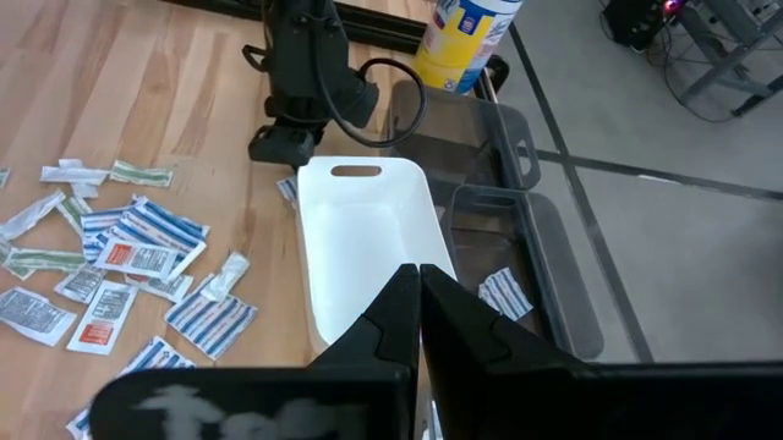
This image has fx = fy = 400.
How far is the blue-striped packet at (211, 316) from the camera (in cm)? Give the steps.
Actual span ≈ 6.1 cm
Edges: (188, 296), (237, 337)
Span in pixels = sqrt((237 - 188)^2 + (337 - 296)^2) = 64 px
Distance from the camera = focal length * actual span / span in pixels = 400 * 6.1 / 64 = 38.1 cm
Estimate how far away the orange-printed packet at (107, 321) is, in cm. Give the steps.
Actual span ≈ 3.2 cm
Edges: (87, 311), (120, 327)
Span in pixels = sqrt((120 - 87)^2 + (327 - 311)^2) = 37 px
Distance from the camera = focal length * actual span / span in pixels = 400 * 3.2 / 37 = 34.6 cm
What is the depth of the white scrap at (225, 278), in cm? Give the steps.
Actual span ≈ 5.2 cm
Edges: (210, 298), (243, 256)
Span in pixels = sqrt((243 - 210)^2 + (298 - 256)^2) = 53 px
Distance from the camera = focal length * actual span / span in pixels = 400 * 5.2 / 53 = 39.2 cm
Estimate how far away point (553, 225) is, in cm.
48.1
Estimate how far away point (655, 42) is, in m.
3.221
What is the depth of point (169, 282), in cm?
37.8
